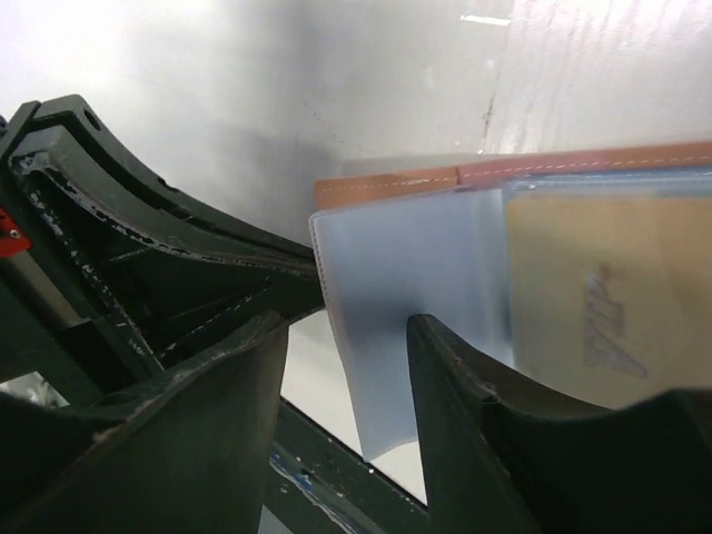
Q: Is pixel (51, 70) further back in the scene than pixel (310, 284)?
[1] Yes
[2] No
A: [1]
Q: Which of pixel (231, 243) and pixel (404, 497) is at the greater distance from the camera?
[1] pixel (231, 243)
[2] pixel (404, 497)
A: [2]
Q: Measure pixel (254, 110) to pixel (51, 70), straight line.
[1] 12.5 cm
[2] 21.7 cm
A: [2]
